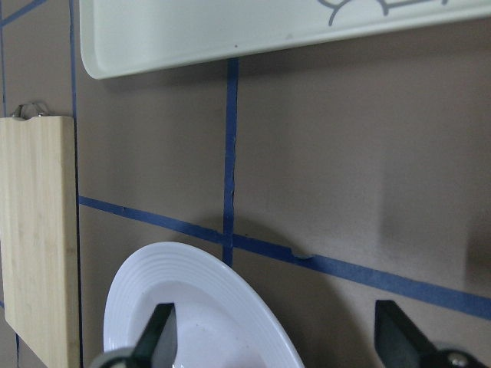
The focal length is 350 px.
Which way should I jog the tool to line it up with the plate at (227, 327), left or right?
left
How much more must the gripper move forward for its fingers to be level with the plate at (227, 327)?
about 8.1 centimetres
